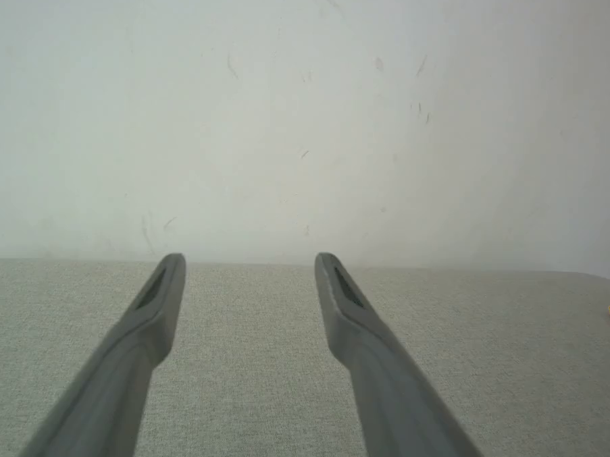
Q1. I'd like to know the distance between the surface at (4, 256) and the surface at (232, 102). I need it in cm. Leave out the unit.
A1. 43.7

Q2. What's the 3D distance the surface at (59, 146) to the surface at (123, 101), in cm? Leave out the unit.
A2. 11.4

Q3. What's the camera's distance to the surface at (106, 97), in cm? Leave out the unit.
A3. 40.4

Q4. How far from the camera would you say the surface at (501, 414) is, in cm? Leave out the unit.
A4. 26.8

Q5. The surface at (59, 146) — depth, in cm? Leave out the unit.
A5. 41.6

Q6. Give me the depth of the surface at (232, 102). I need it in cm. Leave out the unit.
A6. 44.6

